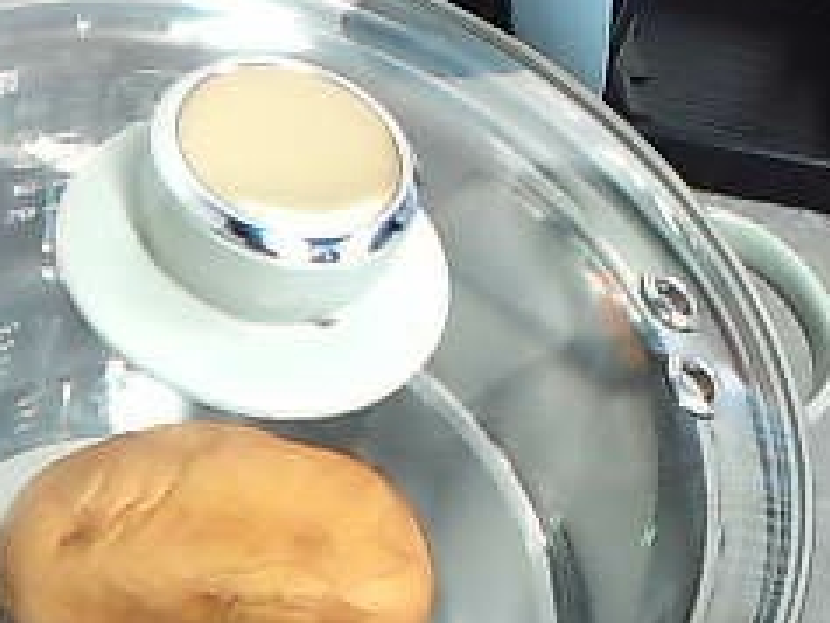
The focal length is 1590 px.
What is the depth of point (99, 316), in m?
0.269
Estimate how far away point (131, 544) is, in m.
0.330
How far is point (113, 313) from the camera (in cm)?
26.9
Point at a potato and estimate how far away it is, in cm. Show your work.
Position in the image: (218, 565)
Opposite edges: (1, 527), (433, 602)
Size in pixels = √((433 - 1)² + (602 - 527)²) = 438 px
True size ≈ 9.3 cm
Distance from the camera = focal length · true size / size in pixels = 1590 · 9.3 / 438 = 33.8 cm
